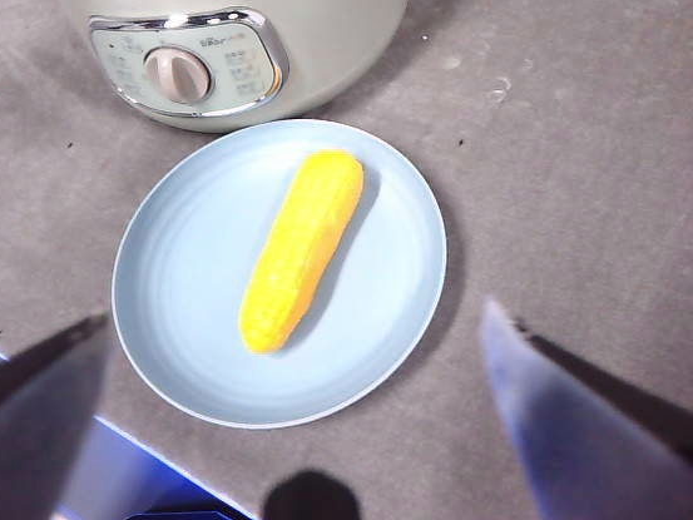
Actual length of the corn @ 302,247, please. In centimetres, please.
Best guess, 13.2 cm.
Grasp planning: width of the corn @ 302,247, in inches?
Looks like 1.5 in.
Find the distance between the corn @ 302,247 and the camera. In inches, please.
12.4 in, roughly.
